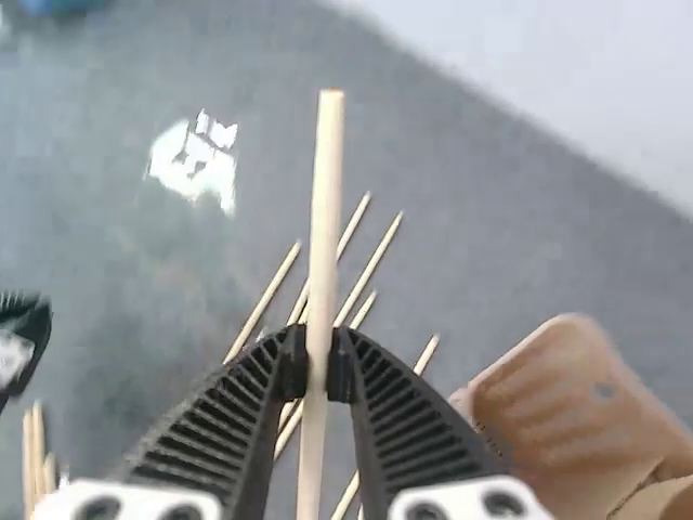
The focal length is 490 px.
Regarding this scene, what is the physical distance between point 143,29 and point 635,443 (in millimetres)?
521

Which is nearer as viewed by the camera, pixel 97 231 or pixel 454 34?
pixel 97 231

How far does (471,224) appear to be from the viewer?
1.356 feet

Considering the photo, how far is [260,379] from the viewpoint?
110 millimetres

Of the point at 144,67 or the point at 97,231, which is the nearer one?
the point at 97,231

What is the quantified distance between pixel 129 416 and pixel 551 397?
0.27m

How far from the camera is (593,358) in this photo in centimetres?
22.5

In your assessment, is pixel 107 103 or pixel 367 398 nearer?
pixel 367 398

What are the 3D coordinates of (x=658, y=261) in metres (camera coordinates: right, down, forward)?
(0.256, 0.001, 0.416)

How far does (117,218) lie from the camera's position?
1.293 feet

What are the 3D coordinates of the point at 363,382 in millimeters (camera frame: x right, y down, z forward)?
(2, 28, 111)

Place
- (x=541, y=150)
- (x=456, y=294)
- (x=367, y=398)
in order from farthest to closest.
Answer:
1. (x=541, y=150)
2. (x=456, y=294)
3. (x=367, y=398)

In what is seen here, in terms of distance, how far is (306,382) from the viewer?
12.7cm

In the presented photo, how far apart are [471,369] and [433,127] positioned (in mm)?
225

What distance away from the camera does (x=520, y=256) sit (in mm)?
404

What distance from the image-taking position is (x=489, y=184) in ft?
1.42

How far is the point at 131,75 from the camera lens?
45.4 centimetres

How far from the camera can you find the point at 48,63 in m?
0.45

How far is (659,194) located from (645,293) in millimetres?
107

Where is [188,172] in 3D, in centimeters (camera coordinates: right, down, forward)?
(-14.2, -7.5, 41.6)

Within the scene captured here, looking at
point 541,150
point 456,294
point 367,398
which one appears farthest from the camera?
point 541,150

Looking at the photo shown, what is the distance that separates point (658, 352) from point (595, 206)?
13.3 centimetres

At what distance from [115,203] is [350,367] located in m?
0.35
